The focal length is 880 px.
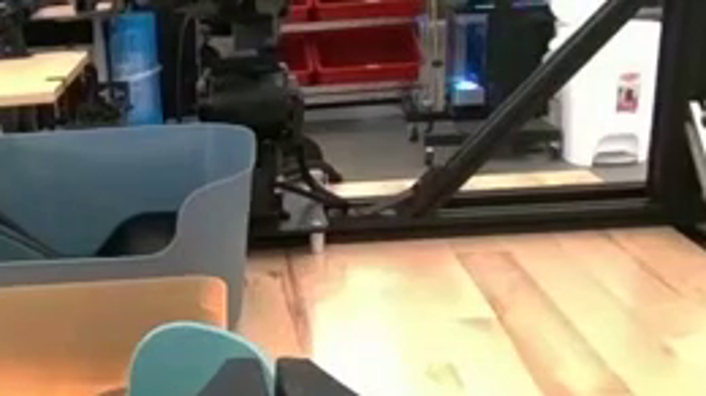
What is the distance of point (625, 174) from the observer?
0.859 metres

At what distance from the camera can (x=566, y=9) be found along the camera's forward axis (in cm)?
374.2

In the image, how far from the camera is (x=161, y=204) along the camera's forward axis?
67.1 centimetres

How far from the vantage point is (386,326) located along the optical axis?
0.611m

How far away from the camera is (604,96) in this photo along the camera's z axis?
11.833 ft

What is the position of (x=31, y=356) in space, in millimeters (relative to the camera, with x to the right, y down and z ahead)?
(-201, 100, 523)

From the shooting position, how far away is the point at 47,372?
0.526 metres

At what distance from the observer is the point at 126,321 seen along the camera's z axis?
520mm

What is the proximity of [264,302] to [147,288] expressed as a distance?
0.148 m

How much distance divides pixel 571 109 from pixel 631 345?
329.2 cm

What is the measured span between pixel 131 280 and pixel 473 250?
0.322m

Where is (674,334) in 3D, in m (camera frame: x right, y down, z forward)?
(0.201, 0.089, 0.602)

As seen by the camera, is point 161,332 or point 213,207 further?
point 213,207

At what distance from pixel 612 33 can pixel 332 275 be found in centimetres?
30.0

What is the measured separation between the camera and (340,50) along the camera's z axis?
399.7cm

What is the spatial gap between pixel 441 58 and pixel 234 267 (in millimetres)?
3518

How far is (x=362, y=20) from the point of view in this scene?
3.917 meters

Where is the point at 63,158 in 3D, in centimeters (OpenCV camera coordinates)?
(-22.4, -3.1, 65.7)

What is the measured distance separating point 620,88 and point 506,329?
3090 mm
